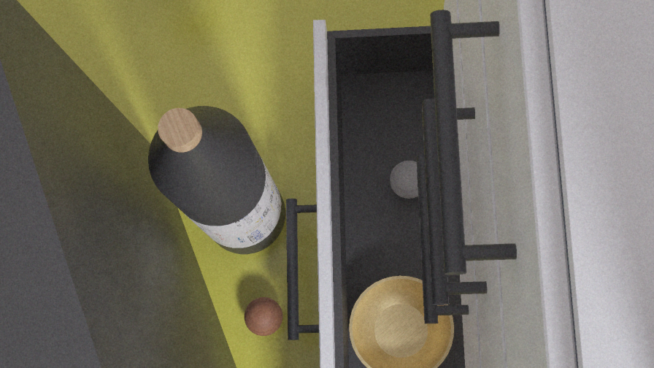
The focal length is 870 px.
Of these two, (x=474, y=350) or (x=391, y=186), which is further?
(x=391, y=186)

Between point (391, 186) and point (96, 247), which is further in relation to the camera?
point (391, 186)

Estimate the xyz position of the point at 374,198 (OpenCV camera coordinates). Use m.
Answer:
(0.051, 0.016, 0.933)

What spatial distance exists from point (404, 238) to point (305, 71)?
0.223 meters

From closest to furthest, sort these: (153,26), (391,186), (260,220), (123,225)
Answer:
(123,225)
(260,220)
(391,186)
(153,26)

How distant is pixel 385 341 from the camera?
892 mm

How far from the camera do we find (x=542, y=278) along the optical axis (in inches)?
14.38

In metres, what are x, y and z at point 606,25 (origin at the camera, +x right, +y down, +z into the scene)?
(0.121, -0.068, 0.379)

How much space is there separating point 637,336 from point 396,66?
63.3 cm

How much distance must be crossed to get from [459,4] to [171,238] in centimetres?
35.8

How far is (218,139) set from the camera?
0.687m

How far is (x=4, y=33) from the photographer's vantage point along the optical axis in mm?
545

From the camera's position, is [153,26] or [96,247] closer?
[96,247]

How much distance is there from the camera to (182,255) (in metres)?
0.866

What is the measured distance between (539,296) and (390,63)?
1.966ft

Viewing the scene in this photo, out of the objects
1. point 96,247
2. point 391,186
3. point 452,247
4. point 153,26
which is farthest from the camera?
point 153,26

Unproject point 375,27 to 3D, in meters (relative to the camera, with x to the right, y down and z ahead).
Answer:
(0.055, -0.178, 0.994)

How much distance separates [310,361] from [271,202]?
0.182 m

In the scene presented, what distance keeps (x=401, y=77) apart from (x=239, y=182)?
1.032ft

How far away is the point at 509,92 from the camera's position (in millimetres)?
430

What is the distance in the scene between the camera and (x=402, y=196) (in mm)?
908

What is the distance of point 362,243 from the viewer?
3.026 ft

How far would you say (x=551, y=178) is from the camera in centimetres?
37.5
